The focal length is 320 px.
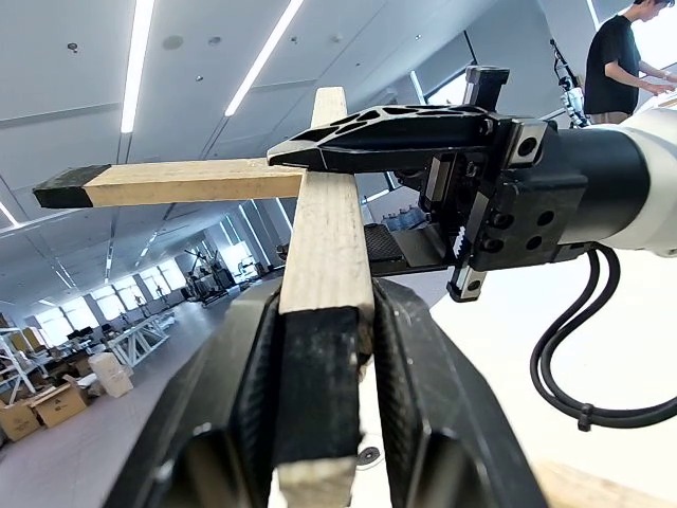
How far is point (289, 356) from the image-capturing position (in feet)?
0.219

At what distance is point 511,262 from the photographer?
148mm

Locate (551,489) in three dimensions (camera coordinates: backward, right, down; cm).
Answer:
(-25.6, 17.1, 17.6)

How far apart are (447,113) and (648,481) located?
31.5cm

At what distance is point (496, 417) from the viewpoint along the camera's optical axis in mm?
52

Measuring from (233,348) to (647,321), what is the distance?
0.538 meters

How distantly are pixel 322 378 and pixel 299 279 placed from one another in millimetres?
27

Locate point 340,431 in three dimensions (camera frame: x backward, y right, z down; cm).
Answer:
(-6.0, 0.0, 3.0)

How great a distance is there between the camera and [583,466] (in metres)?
0.272

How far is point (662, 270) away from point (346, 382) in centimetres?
65.3

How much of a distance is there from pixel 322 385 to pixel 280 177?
0.277ft

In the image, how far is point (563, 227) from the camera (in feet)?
0.466

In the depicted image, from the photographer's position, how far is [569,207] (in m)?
0.135

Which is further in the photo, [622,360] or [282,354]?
[622,360]

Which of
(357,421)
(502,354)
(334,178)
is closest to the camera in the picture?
(357,421)

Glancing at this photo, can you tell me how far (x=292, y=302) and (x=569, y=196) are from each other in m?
0.125

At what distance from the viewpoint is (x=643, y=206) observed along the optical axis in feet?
0.487

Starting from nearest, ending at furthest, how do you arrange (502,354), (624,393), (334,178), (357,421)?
(357,421) < (334,178) < (624,393) < (502,354)

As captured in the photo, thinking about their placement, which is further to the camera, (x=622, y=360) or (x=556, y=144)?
(x=622, y=360)

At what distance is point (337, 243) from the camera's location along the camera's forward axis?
0.303 ft

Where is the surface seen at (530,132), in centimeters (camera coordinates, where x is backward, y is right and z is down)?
(-12.0, 7.2, -5.1)

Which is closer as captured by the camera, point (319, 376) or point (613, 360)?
point (319, 376)

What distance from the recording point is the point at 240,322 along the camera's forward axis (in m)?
0.065
